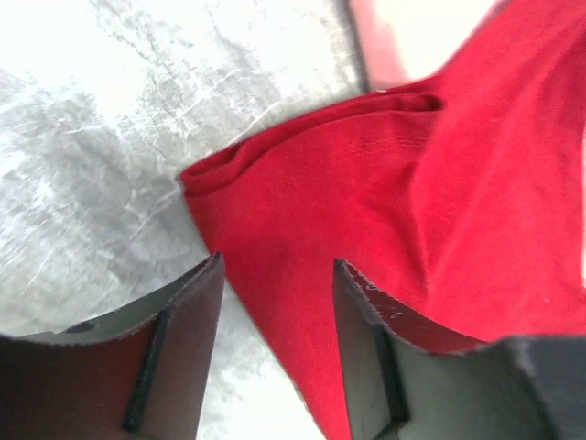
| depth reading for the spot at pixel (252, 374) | 20.3 cm |
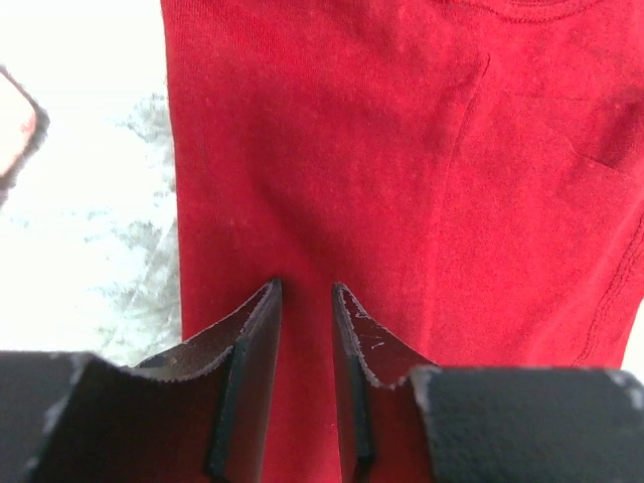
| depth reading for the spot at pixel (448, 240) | 17.5 cm |
